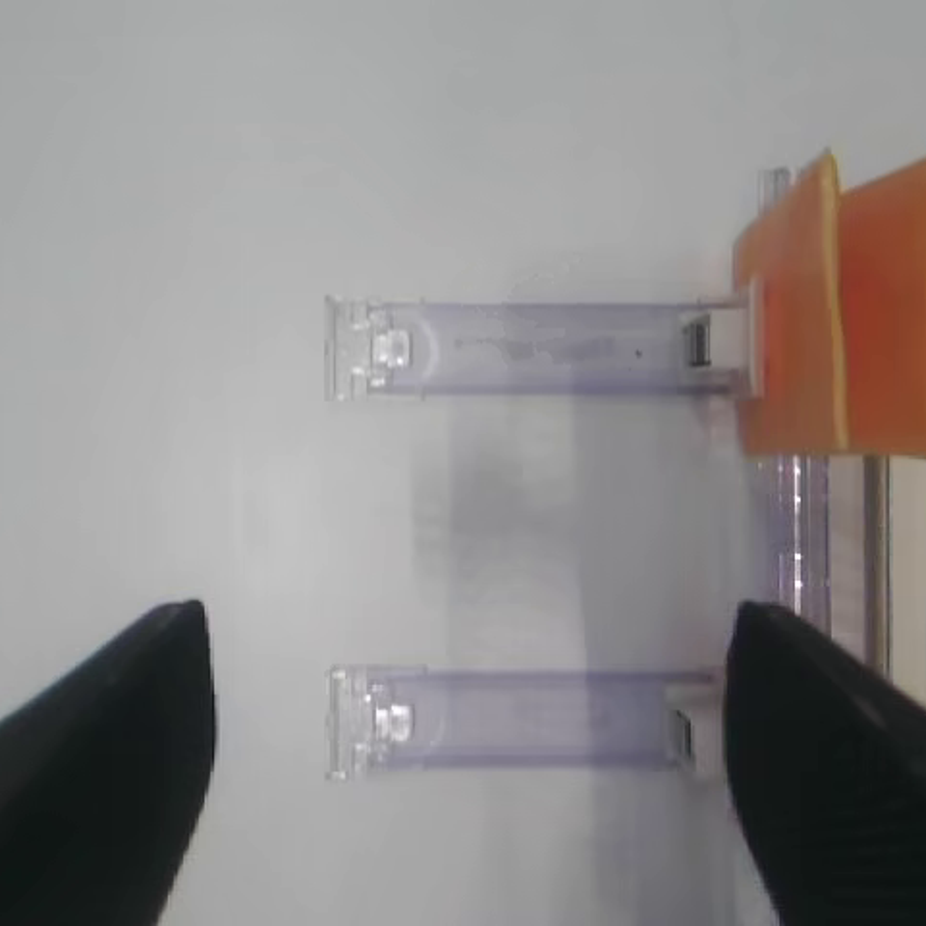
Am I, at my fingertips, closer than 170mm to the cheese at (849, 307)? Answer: Nope.
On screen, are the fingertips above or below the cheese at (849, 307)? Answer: Below.
